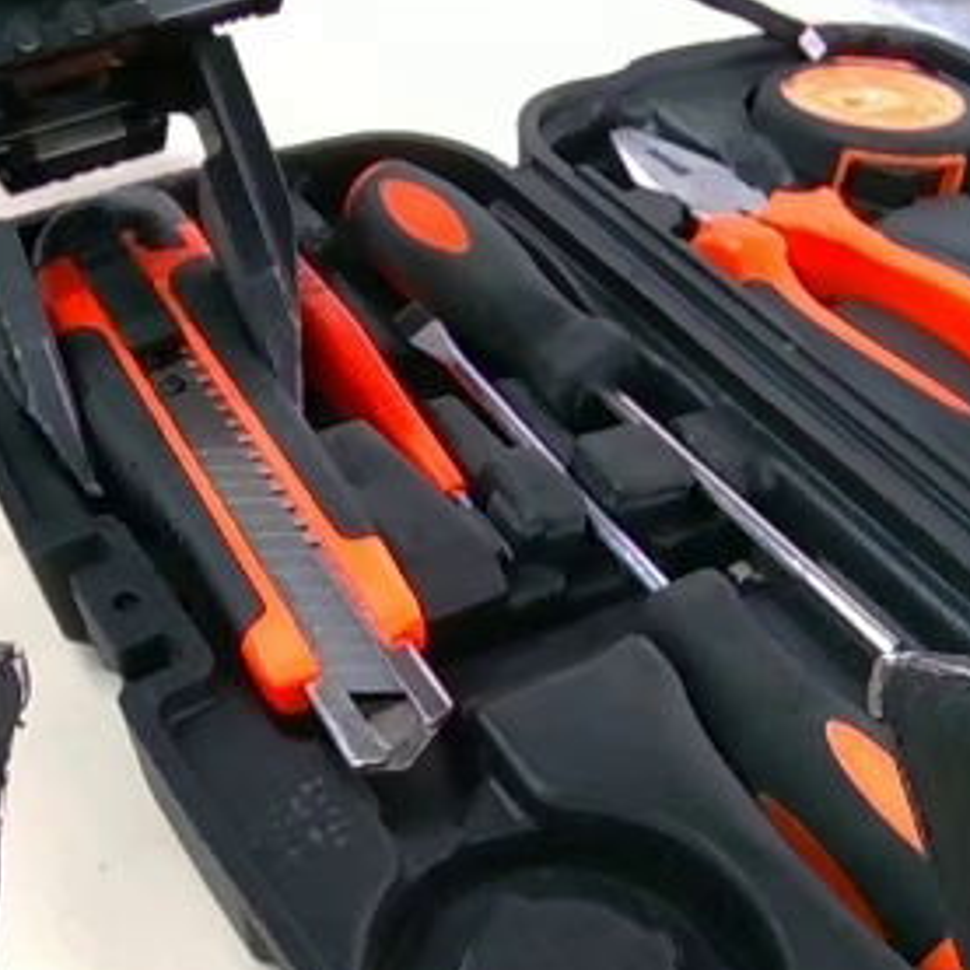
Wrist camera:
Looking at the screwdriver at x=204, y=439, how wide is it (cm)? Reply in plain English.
The estimated width of the screwdriver at x=204, y=439 is 3.4 cm.
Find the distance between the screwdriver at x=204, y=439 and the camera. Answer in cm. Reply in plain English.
Seen from the camera, the screwdriver at x=204, y=439 lies at a depth of 25.4 cm.
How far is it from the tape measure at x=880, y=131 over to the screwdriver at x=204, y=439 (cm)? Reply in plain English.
The screwdriver at x=204, y=439 lies at a distance from the tape measure at x=880, y=131 of about 20.1 cm.
